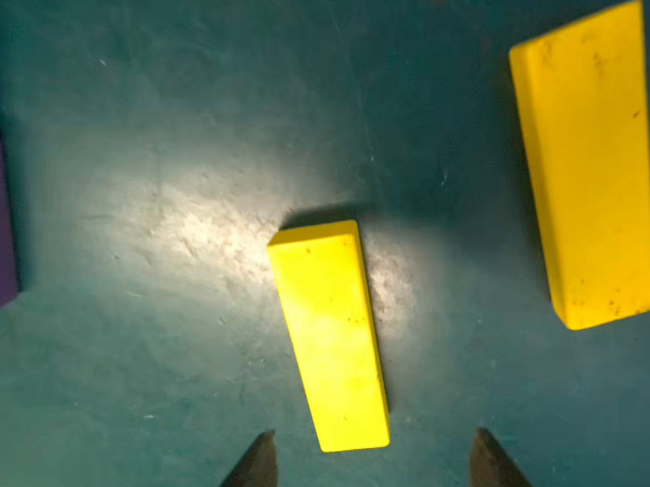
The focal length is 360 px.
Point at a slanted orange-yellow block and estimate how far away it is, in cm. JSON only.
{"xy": [580, 68], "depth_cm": 9.7}
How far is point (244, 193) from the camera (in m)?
0.125
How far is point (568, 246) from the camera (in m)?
0.115
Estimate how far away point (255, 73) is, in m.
0.110
